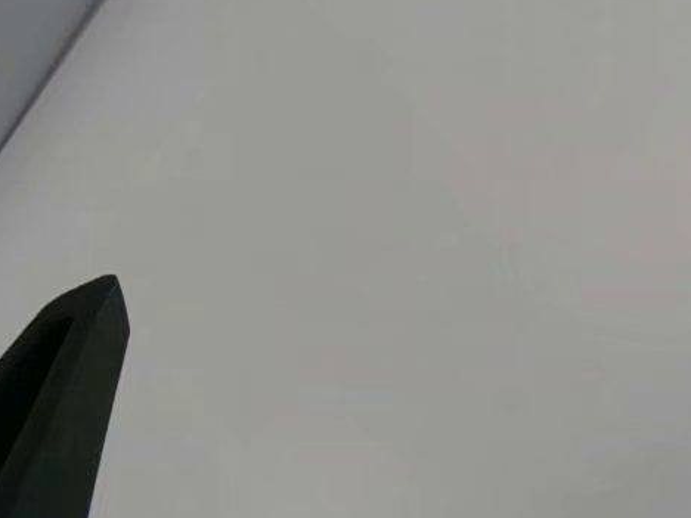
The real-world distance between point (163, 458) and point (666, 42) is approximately 0.370 m.
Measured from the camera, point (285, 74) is 0.517 m away.
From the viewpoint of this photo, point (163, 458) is 0.580 m away.
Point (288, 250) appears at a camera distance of 0.524 m.
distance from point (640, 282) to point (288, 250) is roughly 0.192 m
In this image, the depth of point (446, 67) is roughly 0.469 m.
